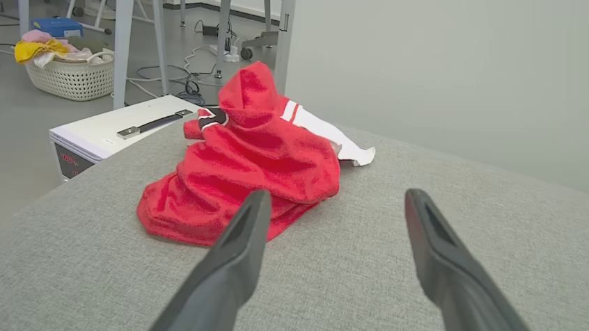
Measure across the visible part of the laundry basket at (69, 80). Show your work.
True span ≈ 12.2 cm
Endpoints: (69, 62), (69, 98)
Span in the image = 98 - 62 = 36 px
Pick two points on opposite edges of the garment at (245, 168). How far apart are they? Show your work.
True span ≈ 13.5 cm
Endpoints: (165, 237), (296, 125)
Span in the image = √((296 - 165)² + (237 - 125)²) = 172 px
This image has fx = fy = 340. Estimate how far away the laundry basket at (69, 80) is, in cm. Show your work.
Depth = focal length · true span / span in the image = 340 · 12.2 / 36 = 115.2 cm
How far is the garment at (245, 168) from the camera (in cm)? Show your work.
Depth = focal length · true span / span in the image = 340 · 13.5 / 172 = 26.7 cm
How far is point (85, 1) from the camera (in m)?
2.034
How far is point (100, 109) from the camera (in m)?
1.171
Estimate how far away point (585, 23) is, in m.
0.555
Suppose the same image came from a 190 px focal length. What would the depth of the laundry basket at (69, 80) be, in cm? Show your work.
Depth = focal length · true span / span in the image = 190 · 12.2 / 36 = 64.4 cm
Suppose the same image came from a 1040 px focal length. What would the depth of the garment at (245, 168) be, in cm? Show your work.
Depth = focal length · true span / span in the image = 1040 · 13.5 / 172 = 81.6 cm
